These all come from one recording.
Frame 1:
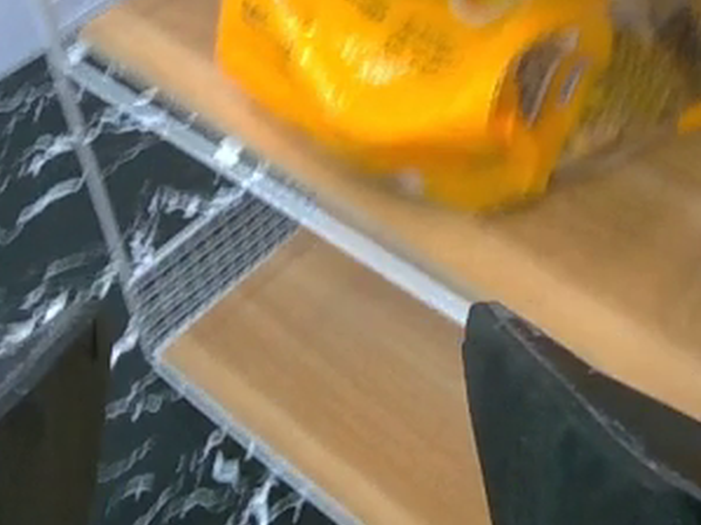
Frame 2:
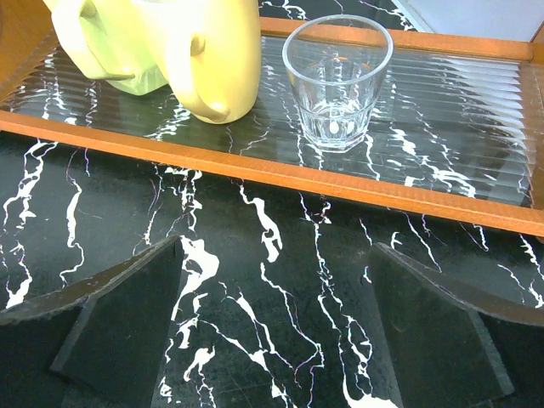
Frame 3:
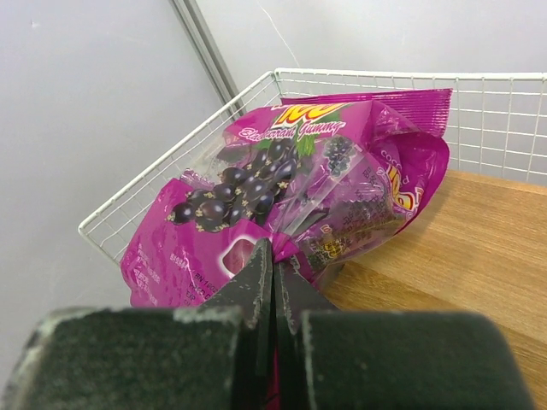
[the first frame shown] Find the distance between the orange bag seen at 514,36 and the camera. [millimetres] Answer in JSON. {"answer_mm": 239}
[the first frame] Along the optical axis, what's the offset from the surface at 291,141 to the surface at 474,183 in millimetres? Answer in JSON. {"answer_mm": -51}
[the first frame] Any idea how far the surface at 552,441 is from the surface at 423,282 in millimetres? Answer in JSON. {"answer_mm": 197}
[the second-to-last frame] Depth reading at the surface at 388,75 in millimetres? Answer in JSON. {"answer_mm": 299}
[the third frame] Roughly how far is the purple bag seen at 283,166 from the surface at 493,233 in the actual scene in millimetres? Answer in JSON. {"answer_mm": 124}
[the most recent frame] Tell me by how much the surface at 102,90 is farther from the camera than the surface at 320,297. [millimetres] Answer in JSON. {"answer_mm": 441}
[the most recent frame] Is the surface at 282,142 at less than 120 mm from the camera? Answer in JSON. {"answer": false}
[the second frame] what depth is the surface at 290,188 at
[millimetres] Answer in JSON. {"answer_mm": 254}
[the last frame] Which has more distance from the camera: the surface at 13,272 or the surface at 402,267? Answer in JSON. {"answer": "surface at 13,272"}
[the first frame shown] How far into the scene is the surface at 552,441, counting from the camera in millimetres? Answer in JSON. {"answer_mm": 103}
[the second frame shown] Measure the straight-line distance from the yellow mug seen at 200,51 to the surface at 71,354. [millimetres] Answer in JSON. {"answer_mm": 174}
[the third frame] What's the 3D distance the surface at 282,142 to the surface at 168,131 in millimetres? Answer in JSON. {"answer_mm": 503}
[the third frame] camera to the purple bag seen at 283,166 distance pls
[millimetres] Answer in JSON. {"answer_mm": 160}
